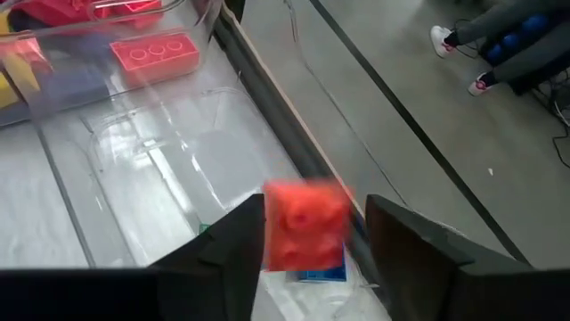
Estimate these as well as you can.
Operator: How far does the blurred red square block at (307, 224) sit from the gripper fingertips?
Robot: 15 millimetres
